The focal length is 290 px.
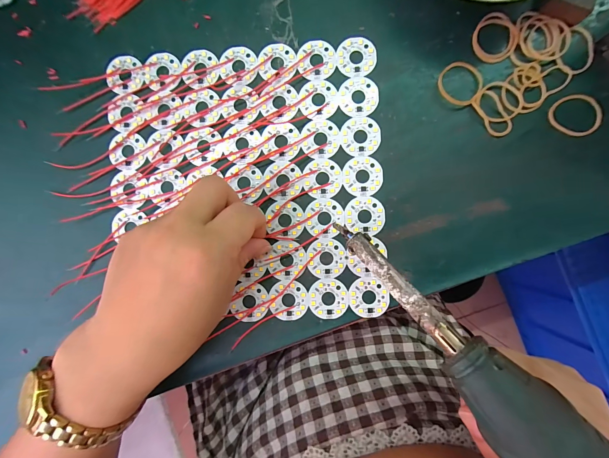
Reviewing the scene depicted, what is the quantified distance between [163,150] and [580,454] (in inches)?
11.68

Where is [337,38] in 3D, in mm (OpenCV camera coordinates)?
(25, -148, 225)

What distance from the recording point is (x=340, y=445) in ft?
0.800

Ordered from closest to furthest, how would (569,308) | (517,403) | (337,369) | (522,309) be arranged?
(517,403) → (337,369) → (569,308) → (522,309)

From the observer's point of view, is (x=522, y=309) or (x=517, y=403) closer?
(x=517, y=403)

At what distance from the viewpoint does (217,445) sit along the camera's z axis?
1.057 ft

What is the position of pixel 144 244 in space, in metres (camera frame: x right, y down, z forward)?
(-0.086, 0.008, 0.155)

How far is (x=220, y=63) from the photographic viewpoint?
22.9 cm

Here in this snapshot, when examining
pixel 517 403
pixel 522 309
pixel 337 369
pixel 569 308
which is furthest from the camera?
pixel 522 309

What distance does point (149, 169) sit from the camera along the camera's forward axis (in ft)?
0.758

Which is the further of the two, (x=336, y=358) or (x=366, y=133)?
(x=336, y=358)

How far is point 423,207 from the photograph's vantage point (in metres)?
0.222

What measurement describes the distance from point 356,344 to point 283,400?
3.54 inches

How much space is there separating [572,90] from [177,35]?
0.309 metres

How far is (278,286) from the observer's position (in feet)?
0.735

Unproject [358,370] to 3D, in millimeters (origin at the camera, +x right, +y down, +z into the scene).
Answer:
(53, 137, 279)

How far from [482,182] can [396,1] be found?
0.155 meters

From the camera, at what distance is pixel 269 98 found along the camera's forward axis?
8.92 inches

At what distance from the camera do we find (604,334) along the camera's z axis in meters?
0.665

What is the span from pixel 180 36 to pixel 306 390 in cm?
32.8

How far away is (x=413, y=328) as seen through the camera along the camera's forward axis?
325 mm

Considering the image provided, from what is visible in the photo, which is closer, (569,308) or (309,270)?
(309,270)

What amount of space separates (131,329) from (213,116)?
162 mm
